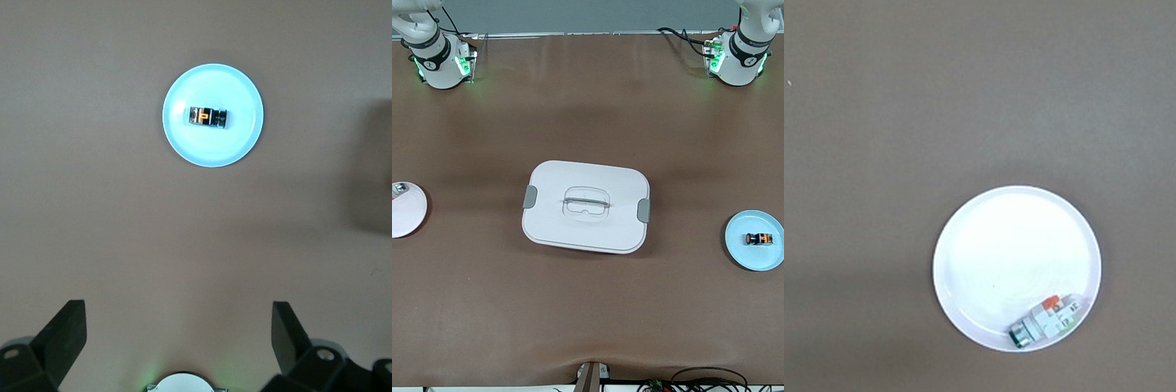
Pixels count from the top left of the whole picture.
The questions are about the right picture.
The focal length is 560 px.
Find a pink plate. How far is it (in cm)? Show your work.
Pixel: (1003, 255)
Edge pixels: (932, 269), (1101, 269)
Span in the image = 1101 - 932 = 169 px
Real span ≈ 18.6 cm
Distance from the camera = focal length × real span / span in the image = 560 × 18.6 / 169 = 61.6 cm
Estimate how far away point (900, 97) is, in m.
0.608
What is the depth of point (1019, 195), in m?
0.611
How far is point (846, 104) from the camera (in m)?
0.610
